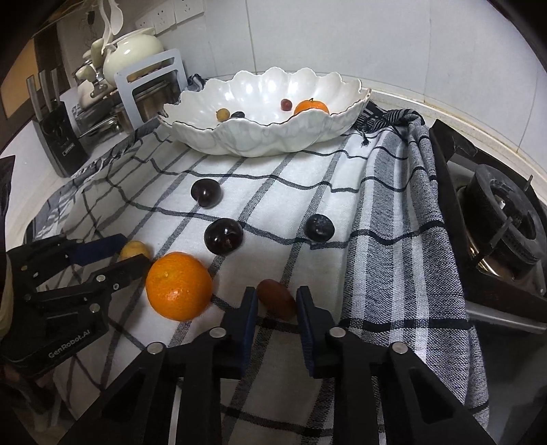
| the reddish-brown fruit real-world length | 30 mm |
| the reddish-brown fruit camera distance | 120 mm |
